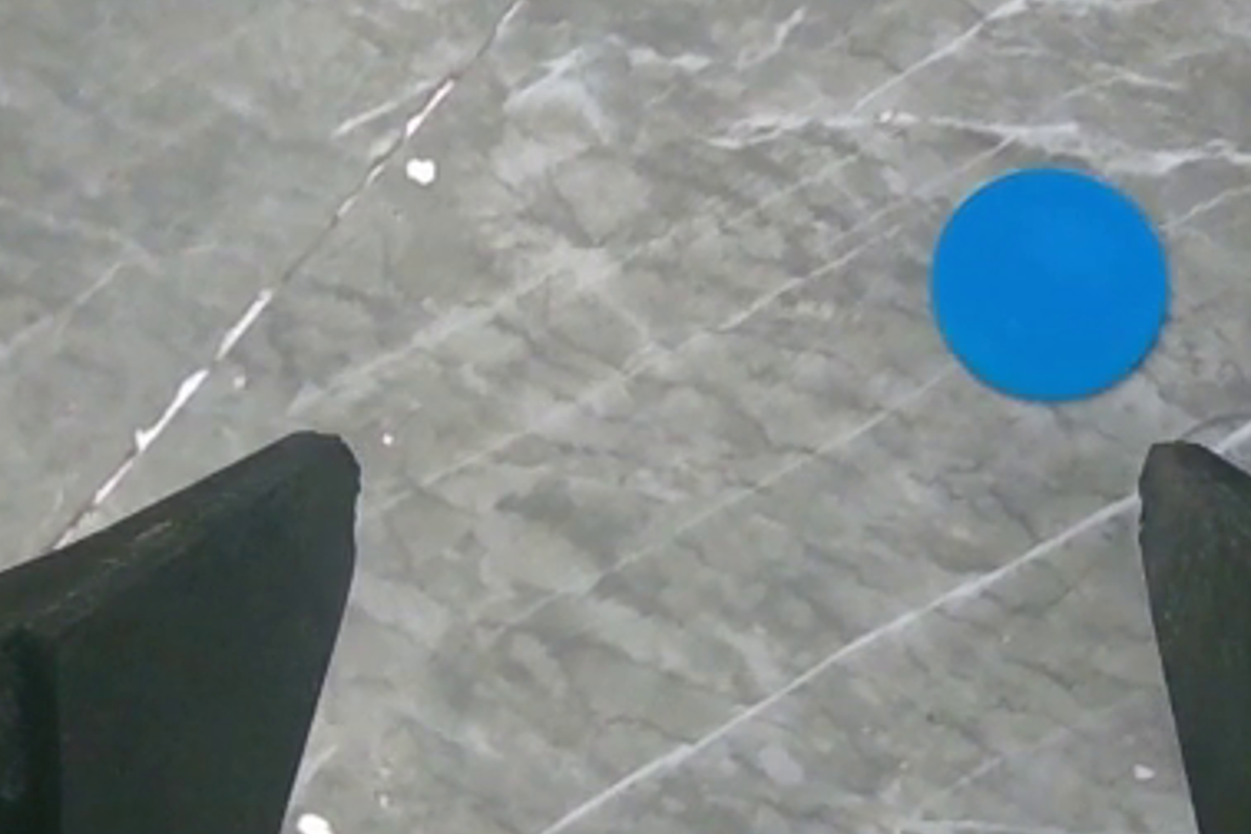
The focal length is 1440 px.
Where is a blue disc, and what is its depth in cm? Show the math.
Position in the image: (1044, 253)
Opposite edges: (931, 284), (1166, 284)
Apparent size = 1166 - 931 = 235 px
Actual size ≈ 5.0 cm
Depth = focal length · actual size / apparent size = 1440 · 5.0 / 235 = 30.6 cm
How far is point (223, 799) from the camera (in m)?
0.119
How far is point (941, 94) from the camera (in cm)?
32.2
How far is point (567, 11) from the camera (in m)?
0.331
